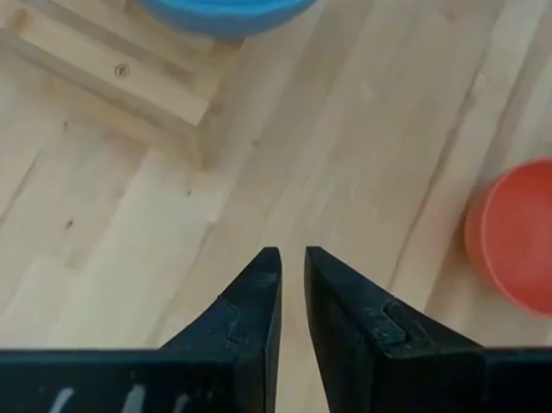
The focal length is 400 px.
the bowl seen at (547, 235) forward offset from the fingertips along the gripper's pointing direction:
29.1 cm
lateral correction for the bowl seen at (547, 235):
Right 29.7 cm
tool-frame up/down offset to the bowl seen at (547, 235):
Down 13.1 cm
